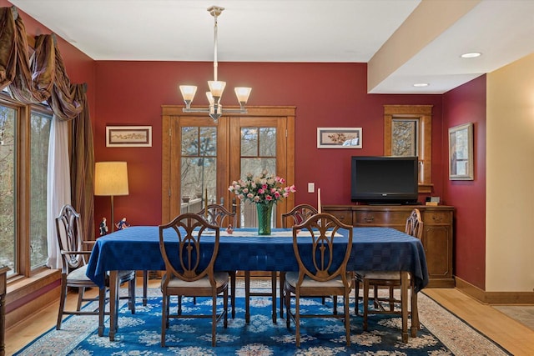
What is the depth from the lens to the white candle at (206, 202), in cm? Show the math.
Opposite edges: (206, 187), (206, 217)
True size across the line of sight ≈ 27.2 cm
Size in the image = 217 - 187 = 30 px
Focal length ≈ 440 px
Distance = focal length · true size / size in the image = 440 · 27.2 / 30 = 398.9 cm
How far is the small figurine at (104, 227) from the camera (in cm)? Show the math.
Opposite edges: (102, 217), (105, 235)
True size across the line of sight ≈ 21.7 cm
Size in the image = √((105 - 102)² + (235 - 217)²) = 18 px
Distance = focal length · true size / size in the image = 440 · 21.7 / 18 = 530.4 cm
